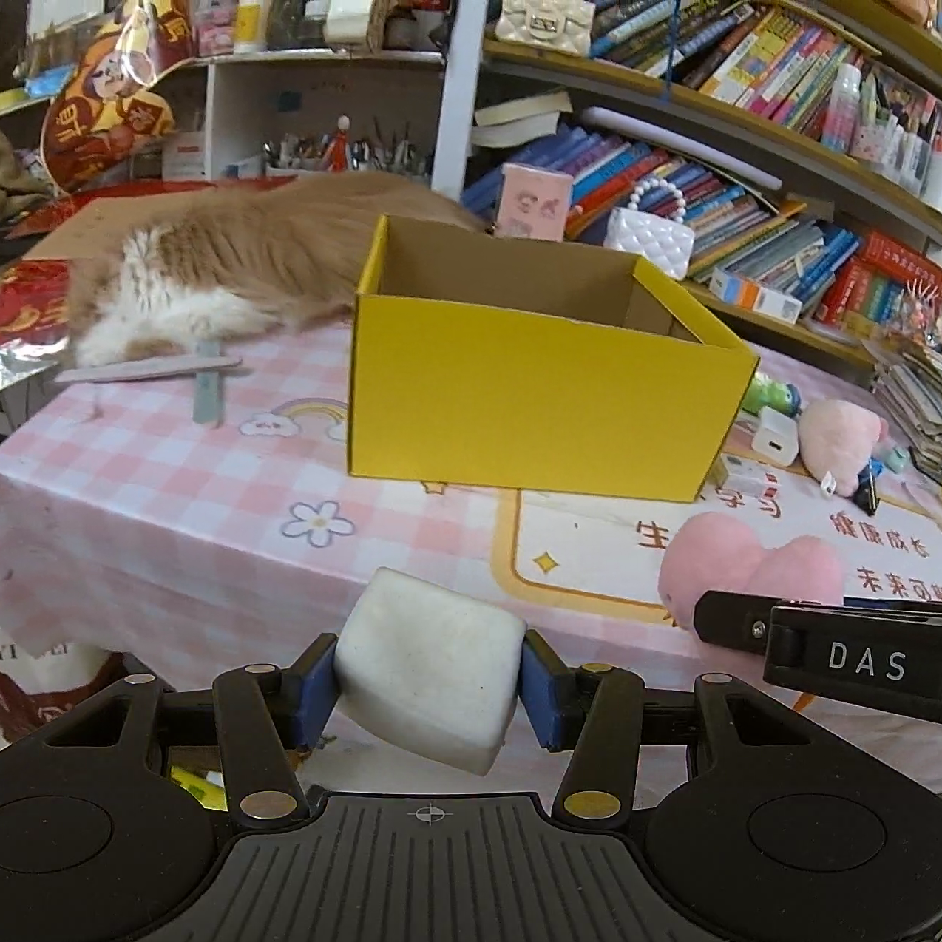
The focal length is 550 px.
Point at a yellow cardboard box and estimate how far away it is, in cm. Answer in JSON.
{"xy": [538, 365], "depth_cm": 28.6}
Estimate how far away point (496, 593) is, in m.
0.28
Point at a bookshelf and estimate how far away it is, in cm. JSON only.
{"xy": [600, 78], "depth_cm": 55.6}
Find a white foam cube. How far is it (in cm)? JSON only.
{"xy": [427, 659], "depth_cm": 13.5}
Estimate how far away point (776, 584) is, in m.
0.16
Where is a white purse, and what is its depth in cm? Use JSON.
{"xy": [665, 242], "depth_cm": 66.2}
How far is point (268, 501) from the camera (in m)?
0.31
